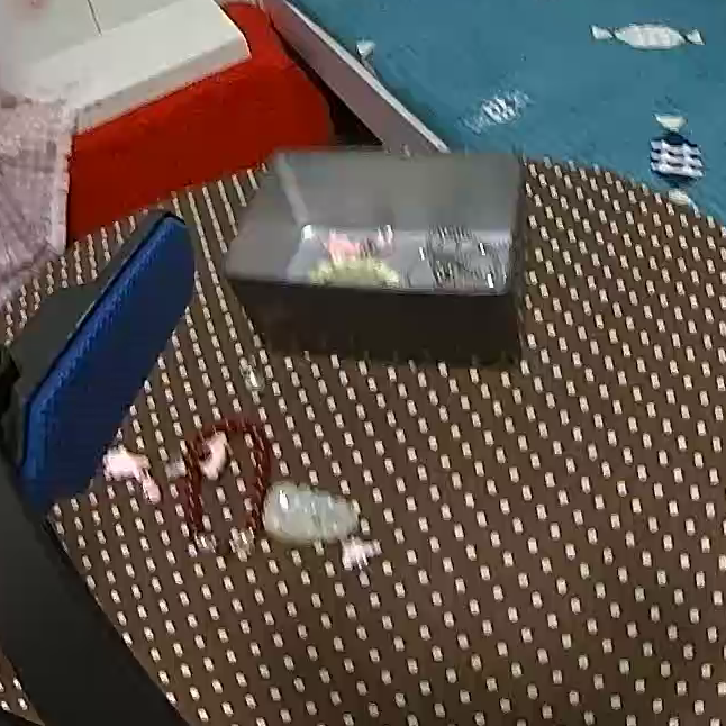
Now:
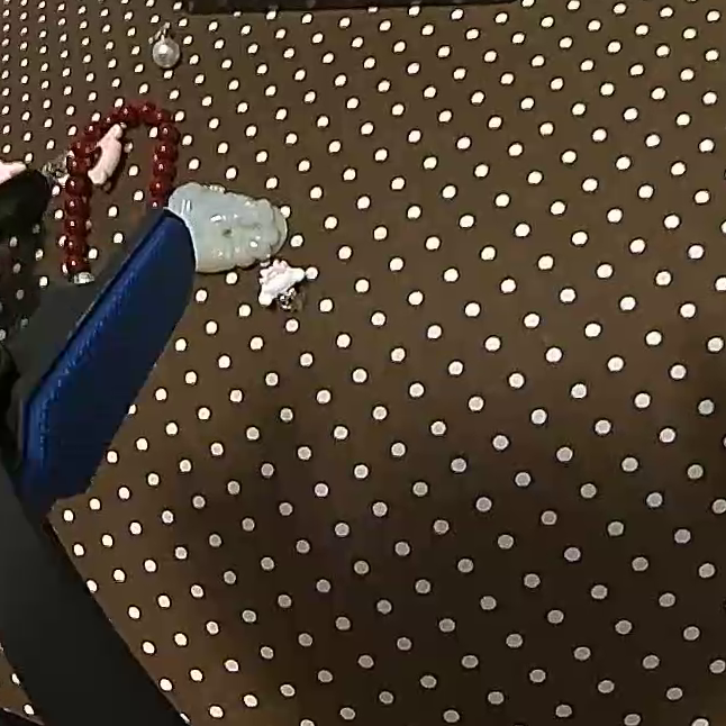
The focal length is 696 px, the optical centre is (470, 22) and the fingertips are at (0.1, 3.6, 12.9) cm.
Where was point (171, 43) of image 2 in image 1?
[258, 375]
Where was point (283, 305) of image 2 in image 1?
[360, 570]
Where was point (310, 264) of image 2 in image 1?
[376, 541]
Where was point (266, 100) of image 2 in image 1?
[336, 425]
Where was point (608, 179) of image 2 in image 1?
[585, 496]
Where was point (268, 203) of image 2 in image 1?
[344, 501]
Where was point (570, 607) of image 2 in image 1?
out of view
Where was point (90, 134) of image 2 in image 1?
[197, 436]
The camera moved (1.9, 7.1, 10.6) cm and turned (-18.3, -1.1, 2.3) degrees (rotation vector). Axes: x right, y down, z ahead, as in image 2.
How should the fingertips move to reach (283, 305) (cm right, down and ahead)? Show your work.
In image 1: (360, 570)
Lens distortion: too large to triangulate
Estimated depth: about 18.4 cm
Right of the camera: about -5.4 cm
Down from the camera: about 8.2 cm
From the fingertips = (right, down, depth) - fingertips = (-5.4, 8.2, 18.4) - (0.1, 3.6, 12.9) = (-5.5, 4.6, 5.5) cm
Between the fingers? no
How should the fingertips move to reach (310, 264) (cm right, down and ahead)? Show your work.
In image 1: (376, 541)
Lens distortion: too large to triangulate
Estimated depth: about 19.3 cm
Right of the camera: about -4.7 cm
Down from the camera: about 7.2 cm
From the fingertips = (right, down, depth) - fingertips = (-4.7, 7.2, 19.3) - (0.1, 3.6, 12.9) = (-4.8, 3.6, 6.4) cm
Between the fingers? no
